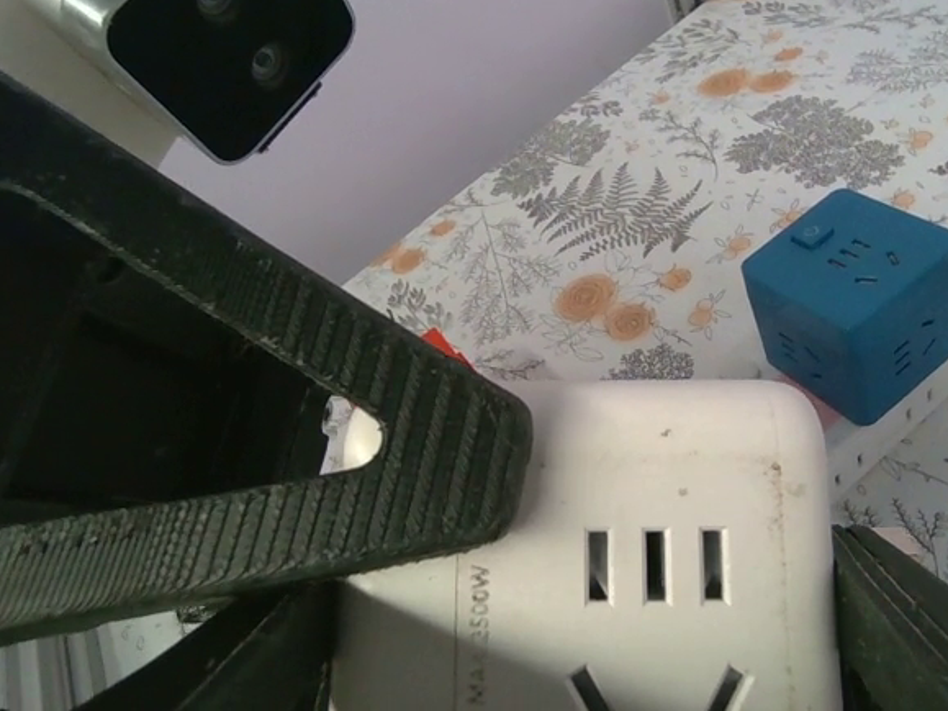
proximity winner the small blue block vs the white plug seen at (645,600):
the white plug
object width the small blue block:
3.3 inches
